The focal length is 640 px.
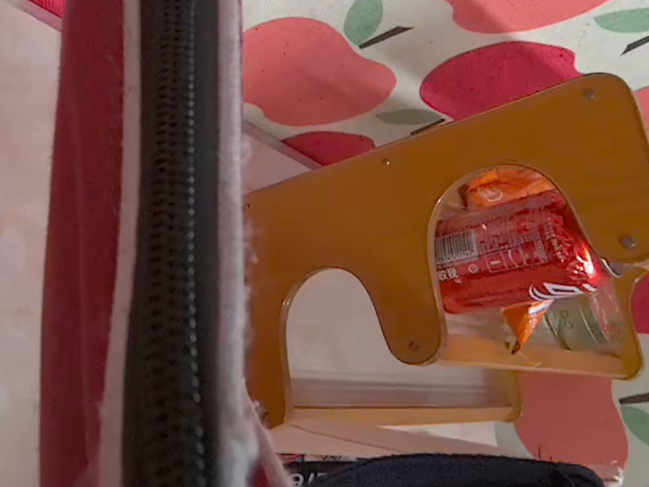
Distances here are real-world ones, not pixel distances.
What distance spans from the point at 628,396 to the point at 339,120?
1.705ft

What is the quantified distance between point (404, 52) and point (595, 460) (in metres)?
0.594

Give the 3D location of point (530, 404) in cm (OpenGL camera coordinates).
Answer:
(25.9, -19.9, -101.3)

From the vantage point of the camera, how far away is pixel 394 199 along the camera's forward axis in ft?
1.641

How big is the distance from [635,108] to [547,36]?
21.1cm

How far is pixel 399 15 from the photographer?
0.559 metres

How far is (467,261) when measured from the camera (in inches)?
19.10

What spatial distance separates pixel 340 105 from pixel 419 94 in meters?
0.075

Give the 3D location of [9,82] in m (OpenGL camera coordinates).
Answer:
(-0.224, 0.107, -0.410)

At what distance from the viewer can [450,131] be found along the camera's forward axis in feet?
1.585

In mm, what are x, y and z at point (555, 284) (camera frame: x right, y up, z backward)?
(137, -21, -468)

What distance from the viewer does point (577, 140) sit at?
1.444 ft

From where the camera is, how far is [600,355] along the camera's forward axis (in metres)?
0.813

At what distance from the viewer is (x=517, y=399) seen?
3.058 feet

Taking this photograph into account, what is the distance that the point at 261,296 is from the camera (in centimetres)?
55.8

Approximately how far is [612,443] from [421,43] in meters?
0.589

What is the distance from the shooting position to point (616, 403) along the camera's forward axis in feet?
3.151
